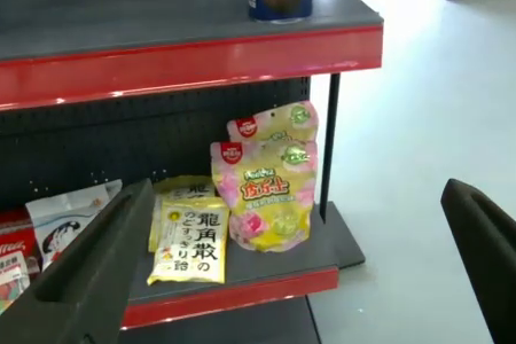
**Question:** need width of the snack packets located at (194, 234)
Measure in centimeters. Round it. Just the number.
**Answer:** 12

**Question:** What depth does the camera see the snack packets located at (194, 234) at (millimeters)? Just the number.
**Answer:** 701

